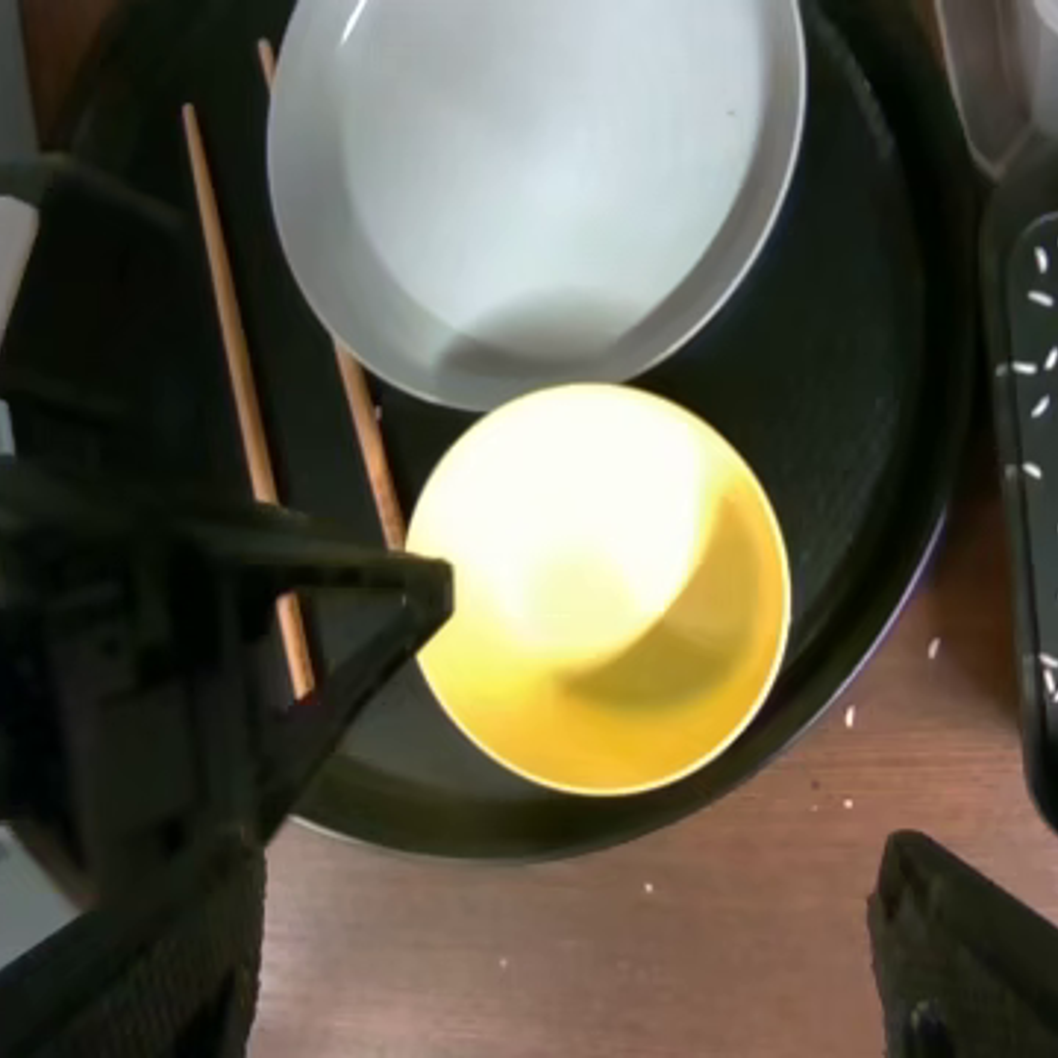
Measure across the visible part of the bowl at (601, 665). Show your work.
Physical span: about 12.0 cm
Edge pixels: (585, 385), (617, 795)
Span in the image = sqrt((617 - 585)^2 + (795 - 385)^2) = 411 px
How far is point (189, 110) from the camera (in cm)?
37.1
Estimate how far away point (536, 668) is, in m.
0.325
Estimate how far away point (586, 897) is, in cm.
34.1
